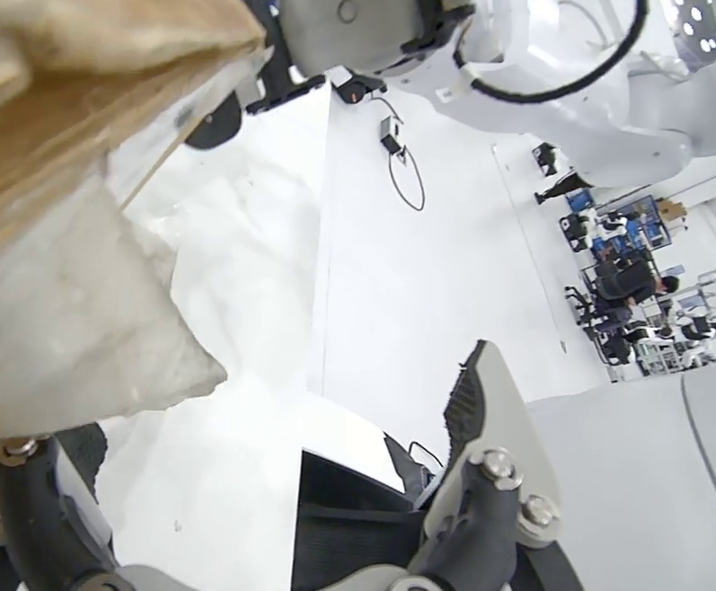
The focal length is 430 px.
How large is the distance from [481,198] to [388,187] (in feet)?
6.221

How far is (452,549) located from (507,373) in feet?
0.189

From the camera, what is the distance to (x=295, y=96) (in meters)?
0.203

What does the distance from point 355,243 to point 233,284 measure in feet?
5.593

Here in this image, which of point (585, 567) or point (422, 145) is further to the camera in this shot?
point (422, 145)

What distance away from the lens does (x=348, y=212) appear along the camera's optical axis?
207.1cm

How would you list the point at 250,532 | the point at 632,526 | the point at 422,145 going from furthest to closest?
the point at 422,145
the point at 632,526
the point at 250,532

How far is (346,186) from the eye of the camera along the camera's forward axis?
2.162 m

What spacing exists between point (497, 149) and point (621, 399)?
5572 mm

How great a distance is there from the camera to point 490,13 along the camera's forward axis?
1.035ft

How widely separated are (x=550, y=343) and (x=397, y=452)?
3.371m

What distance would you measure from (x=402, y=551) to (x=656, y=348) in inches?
220.09

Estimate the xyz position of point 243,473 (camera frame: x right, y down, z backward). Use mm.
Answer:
(-69, 111, -253)

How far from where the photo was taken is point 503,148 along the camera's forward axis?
5660 mm

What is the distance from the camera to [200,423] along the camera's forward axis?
9.58 inches

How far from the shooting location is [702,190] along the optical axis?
5713 millimetres

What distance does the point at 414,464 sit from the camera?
1006mm

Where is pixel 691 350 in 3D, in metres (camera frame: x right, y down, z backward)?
(3.492, 0.590, -5.175)

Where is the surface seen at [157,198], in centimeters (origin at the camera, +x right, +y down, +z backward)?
(-14.1, -7.1, -29.0)

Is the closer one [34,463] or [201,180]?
[34,463]

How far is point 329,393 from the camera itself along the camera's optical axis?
56.44 inches

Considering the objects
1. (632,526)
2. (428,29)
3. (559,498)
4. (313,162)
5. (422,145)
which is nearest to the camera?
(559,498)
